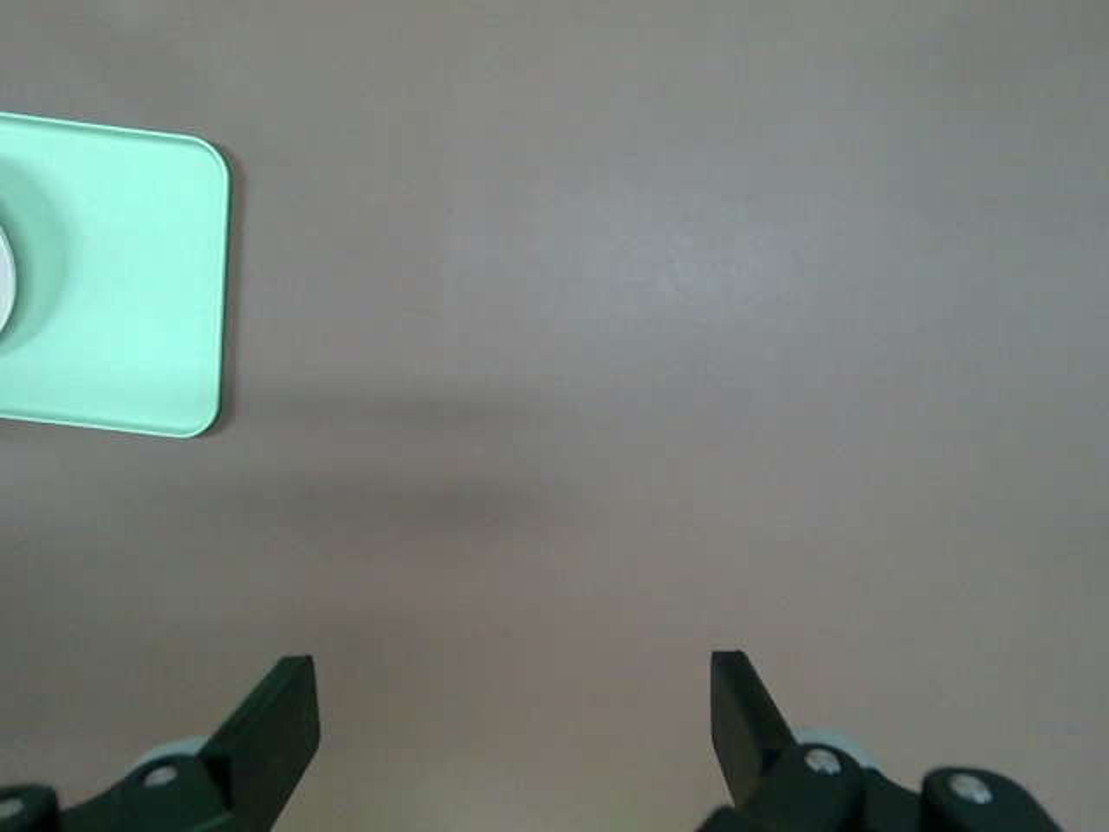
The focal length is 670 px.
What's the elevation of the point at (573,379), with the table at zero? It's 0 inches up.
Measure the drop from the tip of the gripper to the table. The drop is 18 inches.
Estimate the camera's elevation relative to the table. The camera is at 24 inches.
